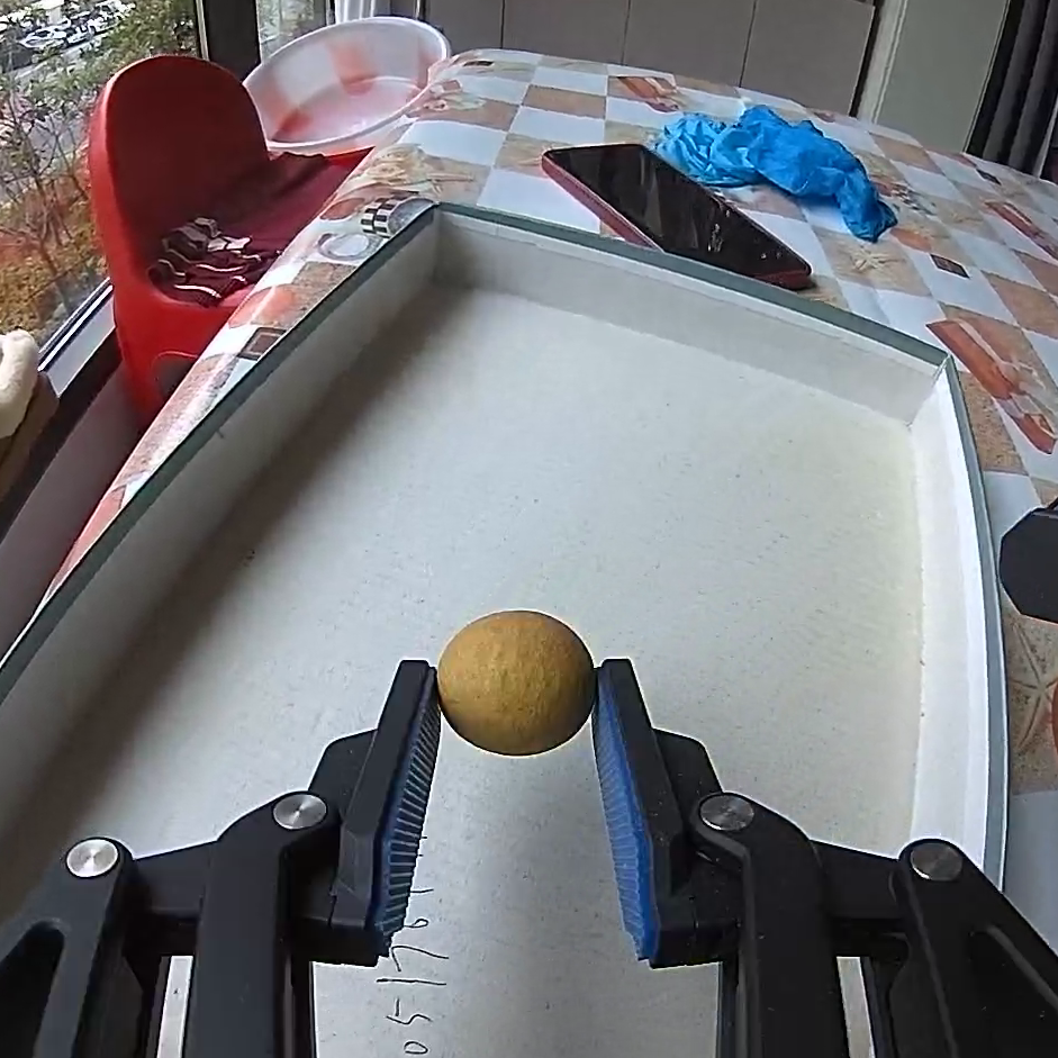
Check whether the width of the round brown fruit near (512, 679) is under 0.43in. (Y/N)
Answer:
N
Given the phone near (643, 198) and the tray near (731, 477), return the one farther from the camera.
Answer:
The phone
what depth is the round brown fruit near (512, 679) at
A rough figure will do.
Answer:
11cm
